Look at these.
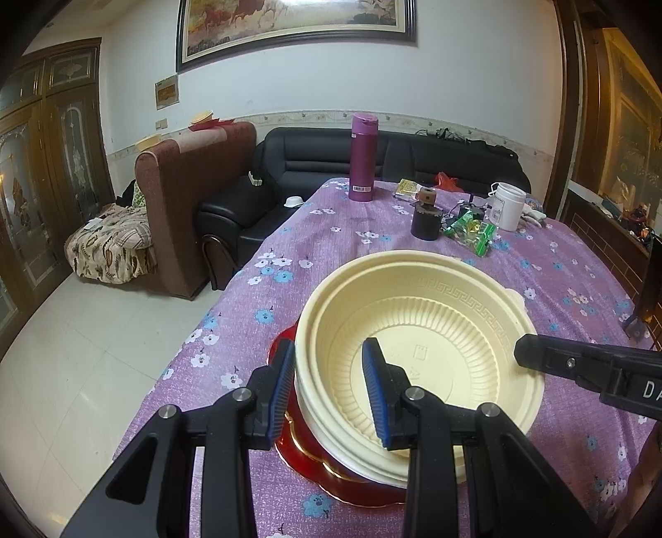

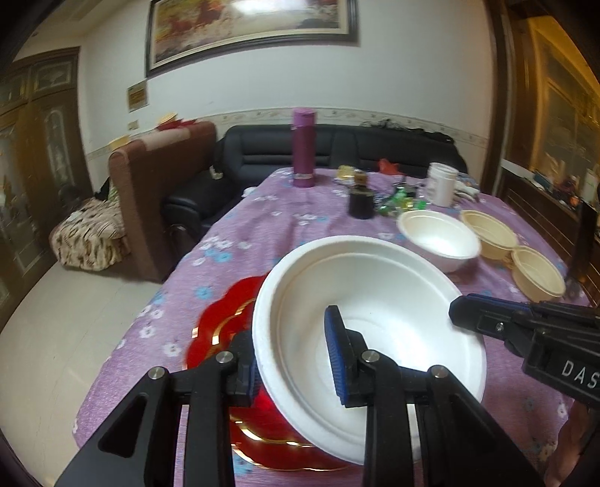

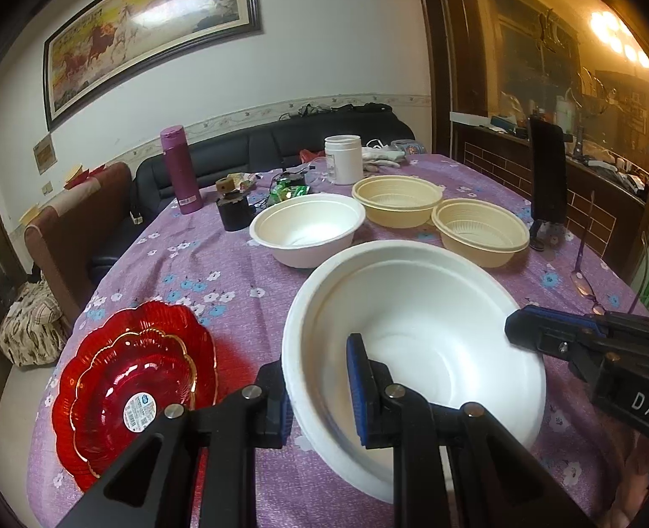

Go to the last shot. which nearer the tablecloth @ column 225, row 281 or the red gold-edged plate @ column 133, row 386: red gold-edged plate
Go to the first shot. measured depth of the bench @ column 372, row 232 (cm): 48
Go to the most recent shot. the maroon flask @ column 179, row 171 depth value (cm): 52
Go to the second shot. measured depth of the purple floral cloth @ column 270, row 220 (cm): 44
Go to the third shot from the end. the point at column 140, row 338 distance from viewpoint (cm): 114
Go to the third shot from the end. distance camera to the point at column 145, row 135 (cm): 176
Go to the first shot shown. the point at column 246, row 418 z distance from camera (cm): 7
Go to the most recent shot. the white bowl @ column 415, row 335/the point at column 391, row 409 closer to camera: point at column 391, row 409
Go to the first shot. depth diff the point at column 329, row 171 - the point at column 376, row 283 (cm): 133
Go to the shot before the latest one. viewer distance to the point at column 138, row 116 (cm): 162
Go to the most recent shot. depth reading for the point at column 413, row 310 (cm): 15
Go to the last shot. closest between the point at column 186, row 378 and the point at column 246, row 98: point at column 186, row 378
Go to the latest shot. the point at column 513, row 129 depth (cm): 88
